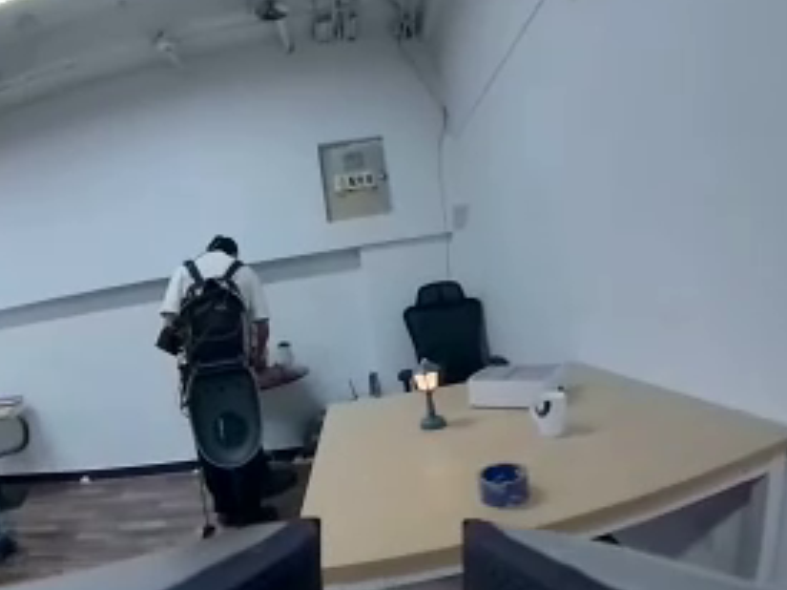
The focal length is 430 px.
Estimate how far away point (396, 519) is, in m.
0.708
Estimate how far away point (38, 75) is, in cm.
233.2
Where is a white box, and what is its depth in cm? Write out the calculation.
Pixel: (502, 388)
Edge pixels: (467, 386), (550, 386)
Size in pixels = 550 - 467 = 83 px
Physical size ≈ 24.9 cm
Depth = focal length · physical size / size in pixels = 430 · 24.9 / 83 = 129.0 cm
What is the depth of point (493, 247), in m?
2.441
